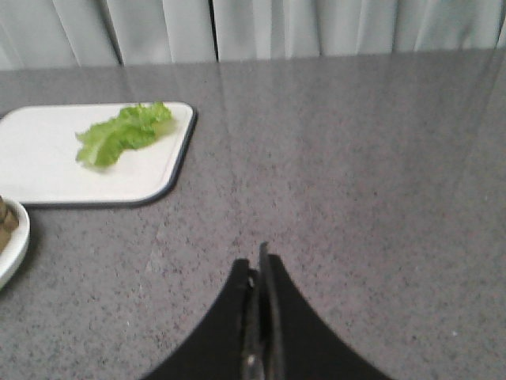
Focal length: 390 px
Centering the tool tip on the round white plate near (x=13, y=253) calls for a sideways translation of 23.9 centimetres left.
The axial distance from the jaws to the round white plate near (x=13, y=253) is 23.8 centimetres.
